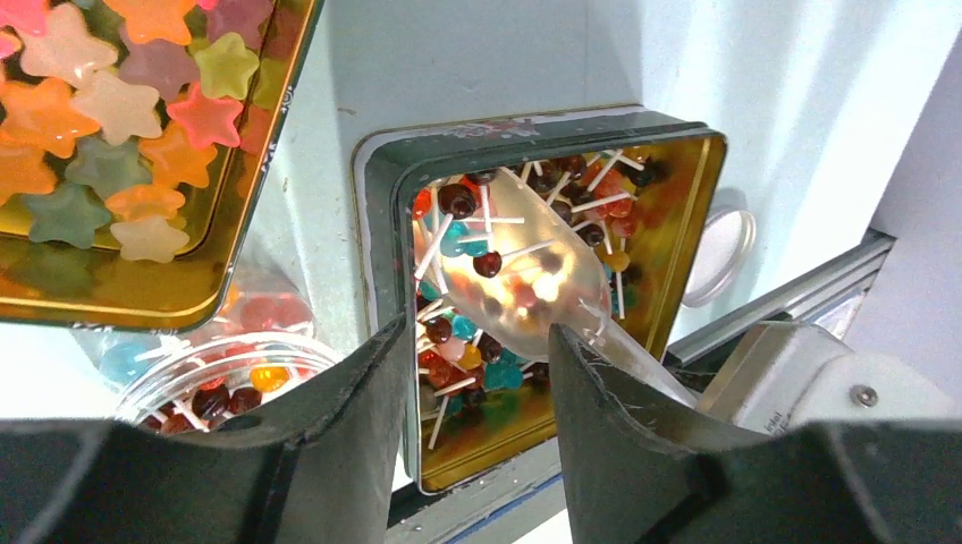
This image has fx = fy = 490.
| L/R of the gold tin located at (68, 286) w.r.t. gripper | Left |
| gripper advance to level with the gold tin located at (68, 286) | 0.005 metres |
